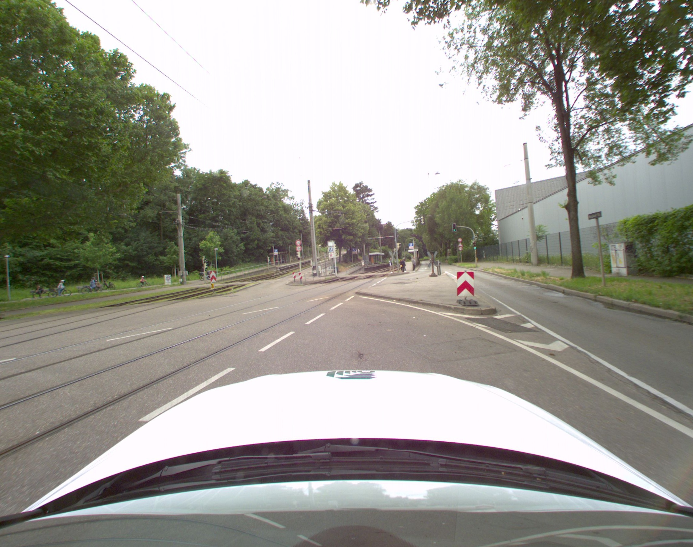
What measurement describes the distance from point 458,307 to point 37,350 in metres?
10.7

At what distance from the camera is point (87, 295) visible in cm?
2680

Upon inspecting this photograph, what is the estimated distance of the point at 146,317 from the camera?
38.0ft

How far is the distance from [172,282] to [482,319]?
132 ft

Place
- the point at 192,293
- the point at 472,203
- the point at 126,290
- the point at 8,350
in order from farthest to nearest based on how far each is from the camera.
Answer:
the point at 472,203 → the point at 126,290 → the point at 192,293 → the point at 8,350

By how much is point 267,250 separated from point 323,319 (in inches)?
2592

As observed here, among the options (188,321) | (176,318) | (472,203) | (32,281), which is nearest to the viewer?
(188,321)

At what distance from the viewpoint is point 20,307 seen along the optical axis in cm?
2015

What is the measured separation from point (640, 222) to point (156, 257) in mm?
53528

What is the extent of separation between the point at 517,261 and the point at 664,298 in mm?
28317

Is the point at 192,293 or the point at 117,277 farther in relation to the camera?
the point at 117,277

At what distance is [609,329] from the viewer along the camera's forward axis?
6.11 meters

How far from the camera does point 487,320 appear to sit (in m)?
7.16

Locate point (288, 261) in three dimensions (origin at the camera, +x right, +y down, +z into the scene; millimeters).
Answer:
(-14592, -2959, 74387)

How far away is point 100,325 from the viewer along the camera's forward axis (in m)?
10.4

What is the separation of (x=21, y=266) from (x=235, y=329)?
46.0 m

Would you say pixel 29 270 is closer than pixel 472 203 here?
Yes

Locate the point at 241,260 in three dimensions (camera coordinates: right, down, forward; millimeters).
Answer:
(-19839, -2433, 56294)

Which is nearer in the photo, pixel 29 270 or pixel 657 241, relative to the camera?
pixel 657 241

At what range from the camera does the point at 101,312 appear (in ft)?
47.4

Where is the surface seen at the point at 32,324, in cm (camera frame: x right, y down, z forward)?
(-1284, 203, 1228)

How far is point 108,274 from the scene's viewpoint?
42.2 meters

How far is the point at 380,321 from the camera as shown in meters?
7.52
